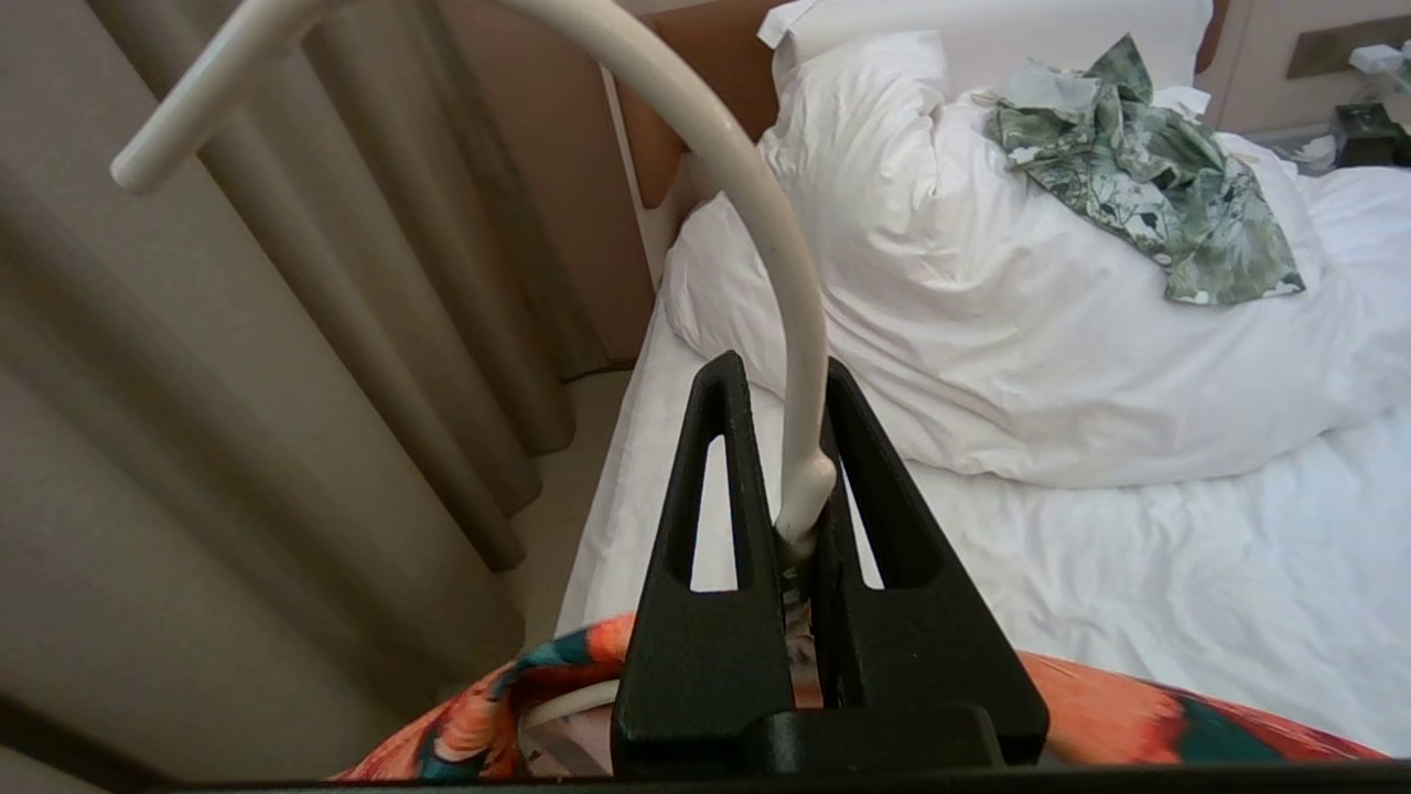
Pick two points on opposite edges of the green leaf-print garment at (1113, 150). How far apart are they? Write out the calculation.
Real size ≈ 41.4 cm
Edge pixels: (1035, 63), (1248, 300)
Size in pixels = sqrt((1248 - 1035)^2 + (300 - 63)^2) = 319 px
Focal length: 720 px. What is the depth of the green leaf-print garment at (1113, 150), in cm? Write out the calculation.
Depth = focal length * real size / size in pixels = 720 * 41.4 / 319 = 93.4 cm
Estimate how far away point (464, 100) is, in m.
1.78
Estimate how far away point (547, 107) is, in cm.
178.1
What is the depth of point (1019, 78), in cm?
98.3
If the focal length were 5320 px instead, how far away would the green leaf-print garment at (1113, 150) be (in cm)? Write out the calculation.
Depth = focal length * real size / size in pixels = 5320 * 41.4 / 319 = 690.4 cm
